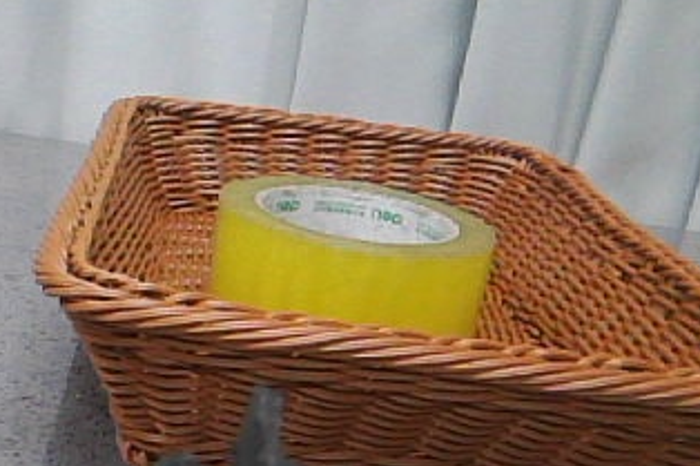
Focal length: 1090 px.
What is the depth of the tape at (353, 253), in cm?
41.5
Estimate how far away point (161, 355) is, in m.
0.31
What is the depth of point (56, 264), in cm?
31.2
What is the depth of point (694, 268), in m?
0.42
